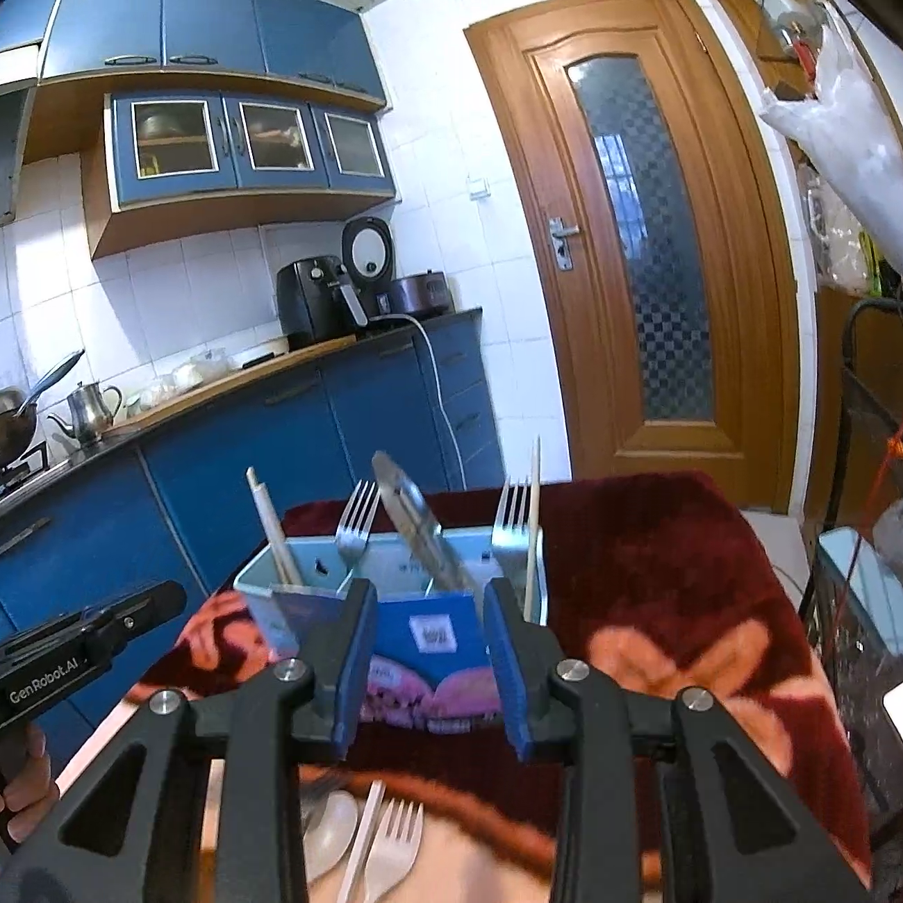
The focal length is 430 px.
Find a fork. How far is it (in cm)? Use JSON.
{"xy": [354, 528], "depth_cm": 28.1}
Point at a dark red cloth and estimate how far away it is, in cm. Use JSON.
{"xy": [667, 594], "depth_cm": 29.1}
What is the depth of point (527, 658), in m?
0.08
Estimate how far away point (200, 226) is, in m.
1.02
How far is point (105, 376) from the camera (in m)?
0.93
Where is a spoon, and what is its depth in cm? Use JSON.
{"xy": [327, 838], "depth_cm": 17.2}
